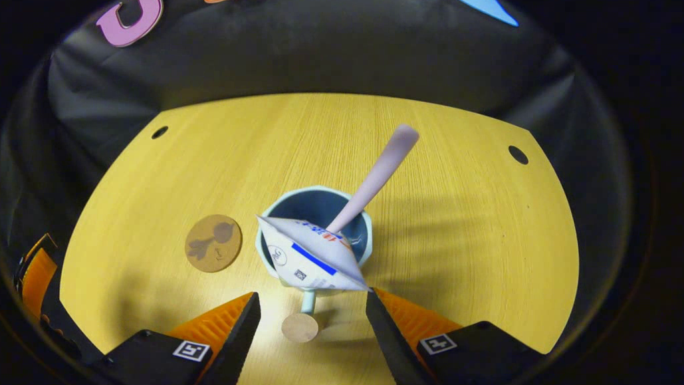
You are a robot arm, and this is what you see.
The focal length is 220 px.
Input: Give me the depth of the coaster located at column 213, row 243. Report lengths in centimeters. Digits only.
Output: 21
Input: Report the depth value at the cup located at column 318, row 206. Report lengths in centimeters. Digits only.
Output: 16
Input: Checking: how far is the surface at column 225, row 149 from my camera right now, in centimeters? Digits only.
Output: 32
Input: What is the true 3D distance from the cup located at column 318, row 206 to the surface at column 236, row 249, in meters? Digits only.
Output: 0.12
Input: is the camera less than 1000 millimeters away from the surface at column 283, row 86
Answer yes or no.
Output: Yes
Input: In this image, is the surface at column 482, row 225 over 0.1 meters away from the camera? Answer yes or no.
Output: Yes
